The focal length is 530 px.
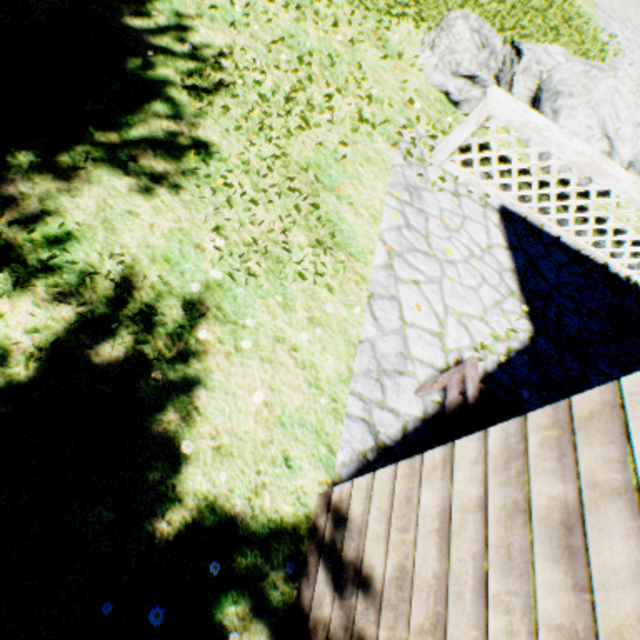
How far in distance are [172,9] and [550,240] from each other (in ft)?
18.0

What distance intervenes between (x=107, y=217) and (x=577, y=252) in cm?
596

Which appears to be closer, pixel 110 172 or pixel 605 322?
pixel 110 172

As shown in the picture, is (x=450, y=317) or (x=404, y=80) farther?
(x=404, y=80)

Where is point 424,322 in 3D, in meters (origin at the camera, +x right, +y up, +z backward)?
(0.97, 0.01, -5.26)

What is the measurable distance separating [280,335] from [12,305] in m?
1.98

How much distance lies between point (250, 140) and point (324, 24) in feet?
9.90

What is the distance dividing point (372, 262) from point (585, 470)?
335cm

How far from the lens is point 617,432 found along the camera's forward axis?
209 cm

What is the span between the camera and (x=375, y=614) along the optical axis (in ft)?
9.32

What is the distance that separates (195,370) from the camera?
385 centimetres

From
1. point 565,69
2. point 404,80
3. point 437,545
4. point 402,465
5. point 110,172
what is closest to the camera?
point 437,545

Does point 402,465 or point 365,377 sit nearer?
point 402,465

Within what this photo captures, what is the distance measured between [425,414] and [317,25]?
527cm

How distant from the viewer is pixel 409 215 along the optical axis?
590 centimetres

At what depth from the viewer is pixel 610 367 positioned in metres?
6.46

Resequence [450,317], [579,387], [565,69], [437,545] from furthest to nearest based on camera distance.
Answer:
[565,69] → [579,387] → [450,317] → [437,545]

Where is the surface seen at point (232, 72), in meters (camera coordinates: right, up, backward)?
(-0.95, 2.70, -5.42)

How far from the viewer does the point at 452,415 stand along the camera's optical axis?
4228 millimetres

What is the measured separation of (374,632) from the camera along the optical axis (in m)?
2.79

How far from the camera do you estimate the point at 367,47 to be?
23.6ft

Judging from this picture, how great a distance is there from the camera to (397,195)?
5.95m

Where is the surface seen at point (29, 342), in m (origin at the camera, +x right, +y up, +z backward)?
(-1.88, -0.14, -3.33)
